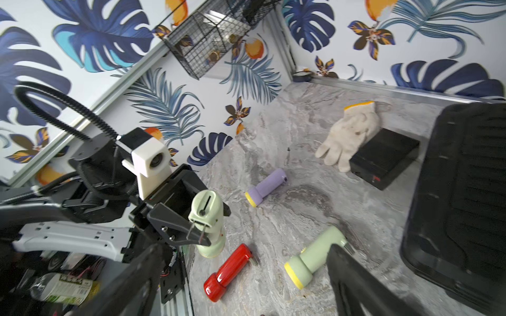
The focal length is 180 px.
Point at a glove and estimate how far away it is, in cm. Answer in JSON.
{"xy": [355, 128], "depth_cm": 44.8}
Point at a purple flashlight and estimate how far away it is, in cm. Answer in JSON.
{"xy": [257, 192], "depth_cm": 47.1}
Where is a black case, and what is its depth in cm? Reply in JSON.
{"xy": [387, 154], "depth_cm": 34.3}
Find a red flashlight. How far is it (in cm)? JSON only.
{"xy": [220, 279], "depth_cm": 38.1}
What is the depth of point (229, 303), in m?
0.380
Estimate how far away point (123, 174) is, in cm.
27.0
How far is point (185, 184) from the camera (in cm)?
25.1
